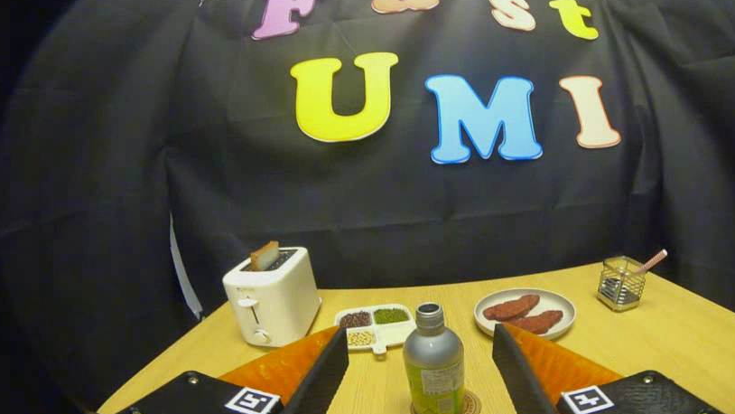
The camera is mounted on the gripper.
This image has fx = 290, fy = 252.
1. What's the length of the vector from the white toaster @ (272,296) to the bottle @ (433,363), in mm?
The straight-line distance between the white toaster @ (272,296) and the bottle @ (433,363) is 322 millimetres.
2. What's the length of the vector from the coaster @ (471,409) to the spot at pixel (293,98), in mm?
The straight-line distance between the coaster @ (471,409) and the spot at pixel (293,98) is 883 millimetres.
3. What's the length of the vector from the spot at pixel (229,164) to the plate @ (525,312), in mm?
The straight-line distance between the spot at pixel (229,164) and the plate @ (525,312) is 880 millimetres.
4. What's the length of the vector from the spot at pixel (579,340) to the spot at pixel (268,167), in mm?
The straight-line distance between the spot at pixel (579,340) and the spot at pixel (268,167) is 863 millimetres.
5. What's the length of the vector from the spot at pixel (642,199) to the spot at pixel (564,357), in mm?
The straight-line distance between the spot at pixel (642,199) and the spot at pixel (564,357) is 1024 millimetres.
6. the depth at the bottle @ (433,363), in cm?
The estimated depth of the bottle @ (433,363) from the camera is 21.5 centimetres.
